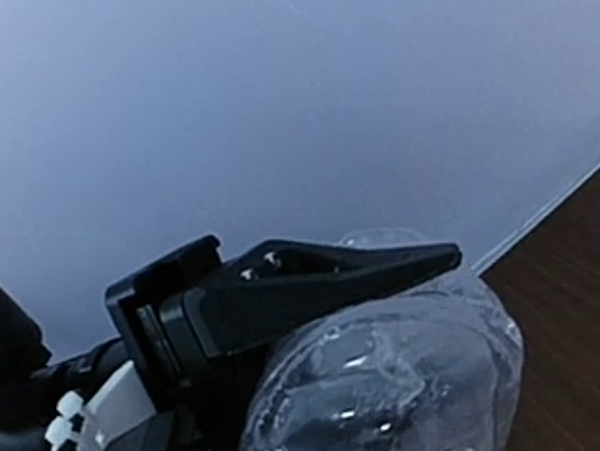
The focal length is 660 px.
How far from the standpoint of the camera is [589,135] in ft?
2.286

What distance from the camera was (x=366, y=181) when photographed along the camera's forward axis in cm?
64.1

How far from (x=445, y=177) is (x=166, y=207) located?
0.925 ft

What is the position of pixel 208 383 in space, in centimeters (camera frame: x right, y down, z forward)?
(-2.7, 4.5, 18.5)

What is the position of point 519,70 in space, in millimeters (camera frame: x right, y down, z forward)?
(225, -162, 644)

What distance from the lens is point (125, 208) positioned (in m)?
0.585

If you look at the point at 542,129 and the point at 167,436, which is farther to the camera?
the point at 542,129

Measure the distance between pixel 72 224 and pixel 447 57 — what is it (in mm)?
387

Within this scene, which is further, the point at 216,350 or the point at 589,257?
the point at 589,257

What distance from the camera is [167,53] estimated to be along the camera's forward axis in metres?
0.548

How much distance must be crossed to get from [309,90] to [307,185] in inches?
3.61

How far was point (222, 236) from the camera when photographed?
62.0 cm

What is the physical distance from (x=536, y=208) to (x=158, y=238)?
0.414 metres

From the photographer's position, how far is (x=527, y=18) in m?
0.625

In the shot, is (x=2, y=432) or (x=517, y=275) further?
(x=517, y=275)

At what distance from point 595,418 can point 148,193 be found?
0.422 meters

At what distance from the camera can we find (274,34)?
1.861ft

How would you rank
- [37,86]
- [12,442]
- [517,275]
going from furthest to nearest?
[517,275], [37,86], [12,442]

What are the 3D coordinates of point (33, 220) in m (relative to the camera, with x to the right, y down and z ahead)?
(-0.241, -0.006, 0.565)

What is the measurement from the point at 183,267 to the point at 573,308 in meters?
0.428

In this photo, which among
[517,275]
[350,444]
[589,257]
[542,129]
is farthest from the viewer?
[542,129]

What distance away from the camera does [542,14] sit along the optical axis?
629 millimetres

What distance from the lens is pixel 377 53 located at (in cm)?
59.8
